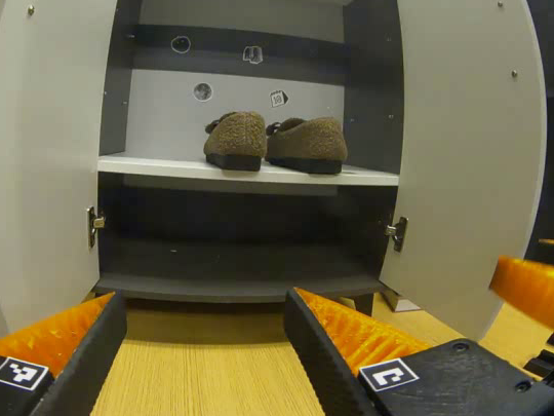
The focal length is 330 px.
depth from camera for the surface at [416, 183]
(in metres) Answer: 0.477 m
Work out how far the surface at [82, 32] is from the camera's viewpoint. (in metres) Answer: 0.276 m
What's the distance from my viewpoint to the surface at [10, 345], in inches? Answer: 3.2 in
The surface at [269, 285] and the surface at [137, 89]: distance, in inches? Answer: 20.4 in
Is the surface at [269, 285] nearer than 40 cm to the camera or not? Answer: No
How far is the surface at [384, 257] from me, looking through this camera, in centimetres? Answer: 57.5 cm
